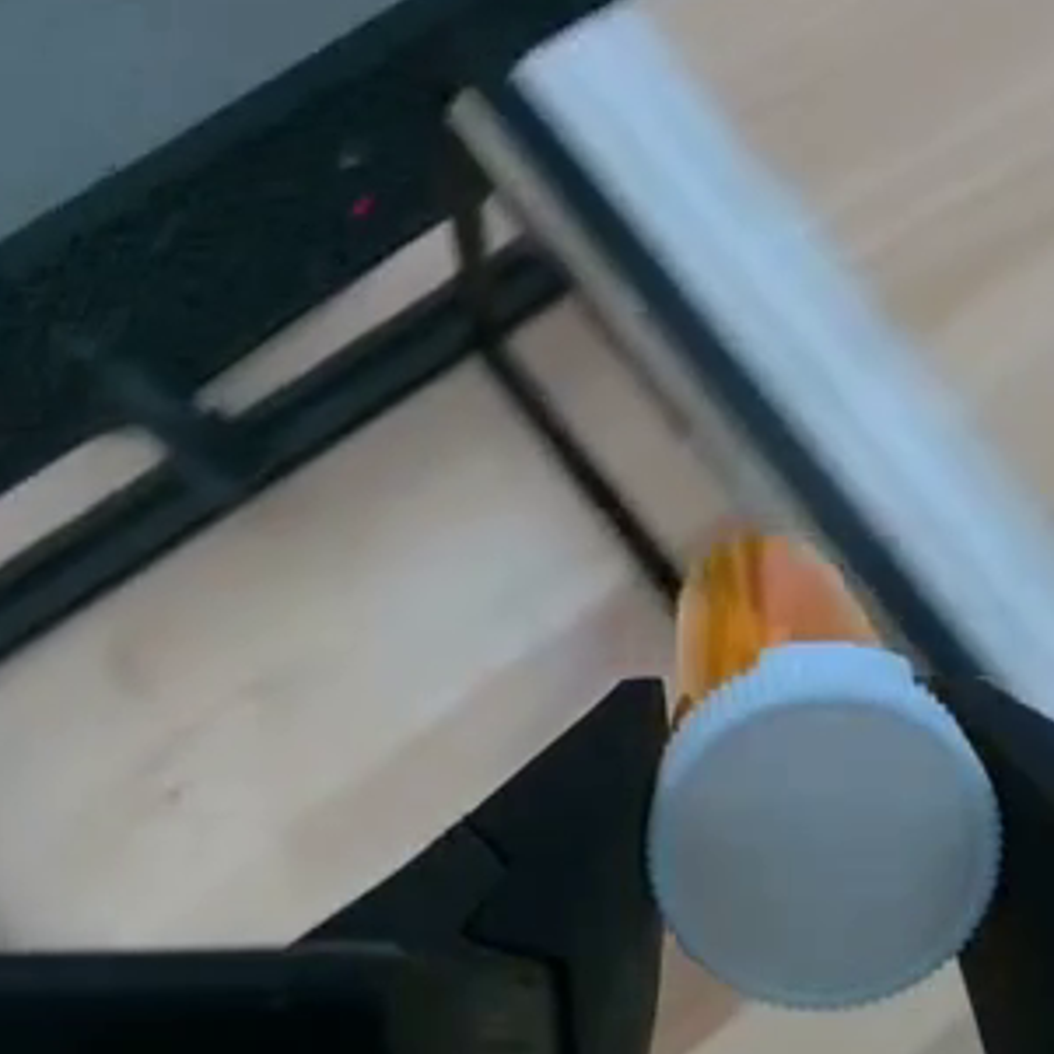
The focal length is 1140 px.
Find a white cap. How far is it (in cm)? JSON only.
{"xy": [828, 824], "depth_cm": 8.3}
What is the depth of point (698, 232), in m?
0.248
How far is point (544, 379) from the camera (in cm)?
39.3
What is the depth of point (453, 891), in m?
0.065
